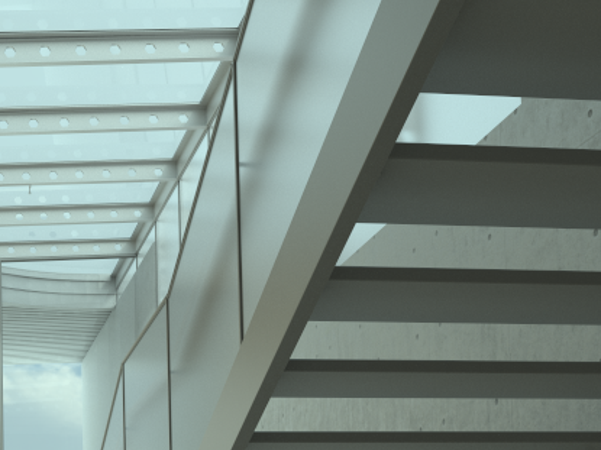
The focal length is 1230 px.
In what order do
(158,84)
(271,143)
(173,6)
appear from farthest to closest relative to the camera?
(158,84), (173,6), (271,143)

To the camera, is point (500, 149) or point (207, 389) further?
point (207, 389)

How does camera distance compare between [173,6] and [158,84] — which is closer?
[173,6]

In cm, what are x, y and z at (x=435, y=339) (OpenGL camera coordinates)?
(70, -61, -660)

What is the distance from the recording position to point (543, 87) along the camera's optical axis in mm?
3070

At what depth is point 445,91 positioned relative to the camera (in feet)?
10.0

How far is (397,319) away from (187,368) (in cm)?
136

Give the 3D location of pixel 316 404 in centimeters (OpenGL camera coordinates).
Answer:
(12, -124, -861)

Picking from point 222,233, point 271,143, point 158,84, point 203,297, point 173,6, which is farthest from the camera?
point 158,84

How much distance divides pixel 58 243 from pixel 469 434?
13561mm

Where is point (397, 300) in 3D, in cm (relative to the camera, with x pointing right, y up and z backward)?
(28, -22, -364)

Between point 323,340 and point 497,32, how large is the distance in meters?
5.88

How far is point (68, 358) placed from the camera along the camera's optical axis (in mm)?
16935

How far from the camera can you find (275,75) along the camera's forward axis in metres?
3.79

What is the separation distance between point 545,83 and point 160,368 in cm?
302

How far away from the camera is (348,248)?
823cm

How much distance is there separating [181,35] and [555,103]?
6.12 meters

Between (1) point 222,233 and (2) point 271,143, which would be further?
(1) point 222,233

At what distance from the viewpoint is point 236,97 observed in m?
4.29

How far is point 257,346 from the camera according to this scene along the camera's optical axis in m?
3.78

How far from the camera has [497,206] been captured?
338 cm

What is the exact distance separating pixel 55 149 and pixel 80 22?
10.5 ft

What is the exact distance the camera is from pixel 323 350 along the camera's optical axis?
8.52 meters
